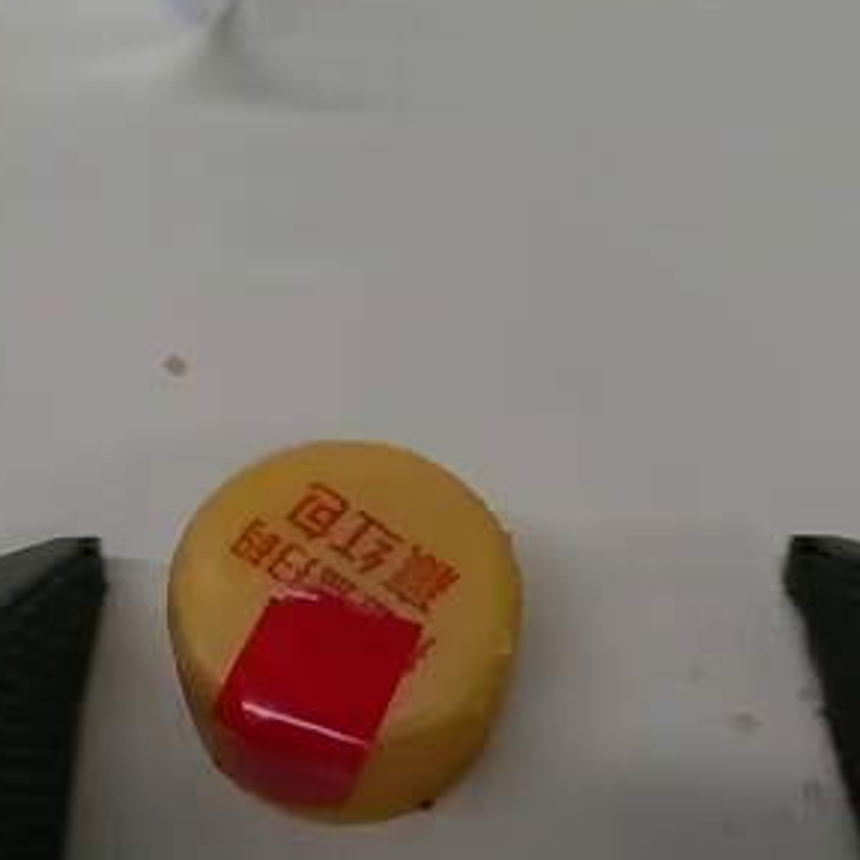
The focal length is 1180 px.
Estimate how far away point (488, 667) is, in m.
0.089
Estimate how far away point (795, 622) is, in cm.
10.1
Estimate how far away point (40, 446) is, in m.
0.114
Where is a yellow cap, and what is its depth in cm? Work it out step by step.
Pixel: (347, 628)
Edges: (344, 443), (344, 819)
Size in the image = 819 - 443 = 376 px
True size ≈ 3.0 cm
Distance from the camera = focal length · true size / size in the image = 1180 · 3.0 / 376 = 9.4 cm
